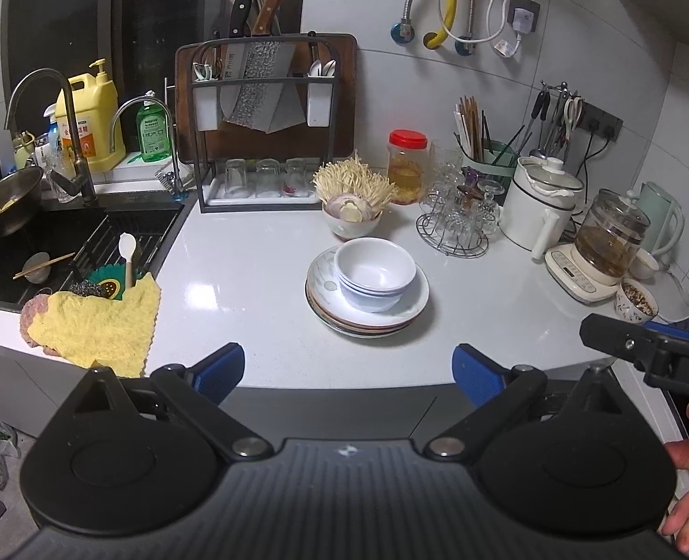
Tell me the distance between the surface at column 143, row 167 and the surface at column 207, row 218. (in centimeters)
about 33.9 centimeters
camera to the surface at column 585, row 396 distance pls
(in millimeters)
about 72 millimeters
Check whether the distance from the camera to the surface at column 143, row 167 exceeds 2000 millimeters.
no
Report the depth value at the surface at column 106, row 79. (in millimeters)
about 625 millimeters
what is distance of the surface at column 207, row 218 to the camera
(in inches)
about 27.3 inches
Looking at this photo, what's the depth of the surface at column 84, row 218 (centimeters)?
about 70.8 centimeters
